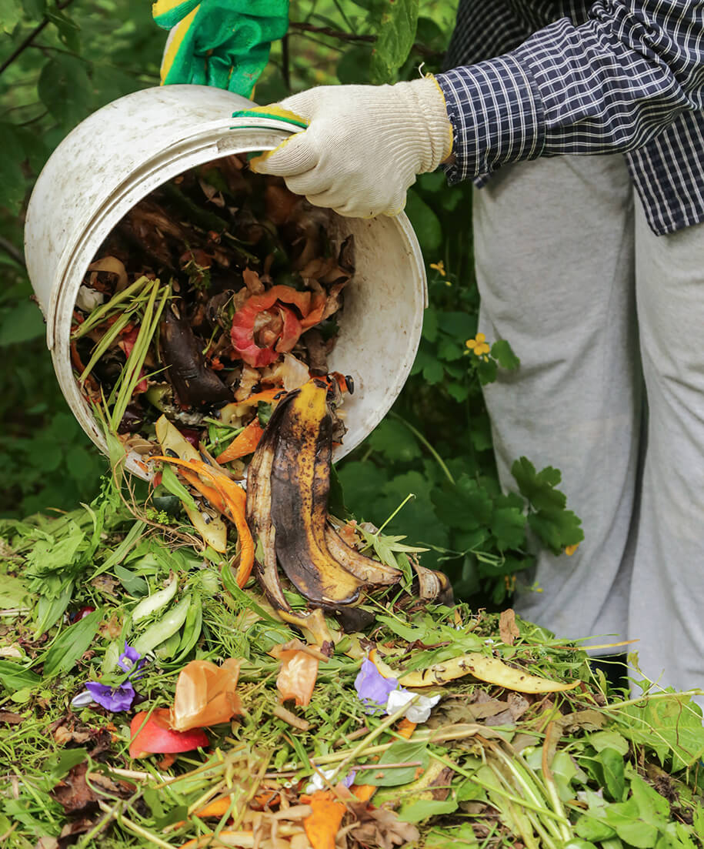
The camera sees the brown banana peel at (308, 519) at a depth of 86.9 centimetres.
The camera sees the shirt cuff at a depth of 86.7 centimetres.
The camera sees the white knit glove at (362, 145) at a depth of 83.2 centimetres.
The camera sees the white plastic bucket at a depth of 78.9 centimetres.
